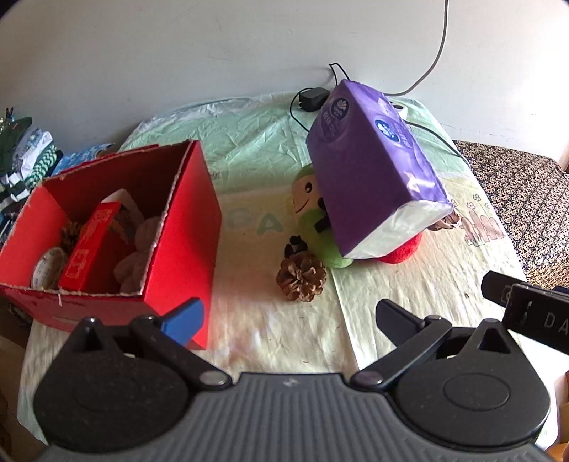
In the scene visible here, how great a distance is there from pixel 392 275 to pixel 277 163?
262mm

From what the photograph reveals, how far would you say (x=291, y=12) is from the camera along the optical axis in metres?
0.424

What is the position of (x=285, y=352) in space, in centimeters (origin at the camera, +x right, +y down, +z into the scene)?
(-0.6, 12.0, 25.9)

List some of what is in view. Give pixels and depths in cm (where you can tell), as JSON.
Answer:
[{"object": "tape roll", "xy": [48, 270]}, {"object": "red box", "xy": [185, 227], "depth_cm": 23.7}, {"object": "green plush toy", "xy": [313, 227], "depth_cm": 29.0}, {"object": "pine cone", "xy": [301, 275], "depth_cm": 26.5}, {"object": "red packet", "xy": [89, 245], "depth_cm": 24.1}, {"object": "tablecloth", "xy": [267, 327], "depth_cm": 27.6}]

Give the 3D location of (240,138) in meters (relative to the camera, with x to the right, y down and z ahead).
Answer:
(-0.101, -0.196, 0.495)

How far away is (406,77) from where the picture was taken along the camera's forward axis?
1.783 feet

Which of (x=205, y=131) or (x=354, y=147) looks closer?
(x=354, y=147)

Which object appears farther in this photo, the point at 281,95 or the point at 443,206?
the point at 281,95

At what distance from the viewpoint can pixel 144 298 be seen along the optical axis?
15.7 centimetres

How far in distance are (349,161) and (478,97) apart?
69.6cm

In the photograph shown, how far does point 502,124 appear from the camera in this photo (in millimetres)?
614

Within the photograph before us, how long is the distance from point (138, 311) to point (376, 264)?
265 millimetres

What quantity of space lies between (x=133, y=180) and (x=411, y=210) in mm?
329

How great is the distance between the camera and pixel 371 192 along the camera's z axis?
20.1cm

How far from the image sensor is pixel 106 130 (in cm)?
62.6

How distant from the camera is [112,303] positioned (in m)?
0.161

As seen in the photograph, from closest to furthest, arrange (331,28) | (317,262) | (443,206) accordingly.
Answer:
(443,206)
(317,262)
(331,28)

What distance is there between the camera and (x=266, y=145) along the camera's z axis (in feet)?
1.559
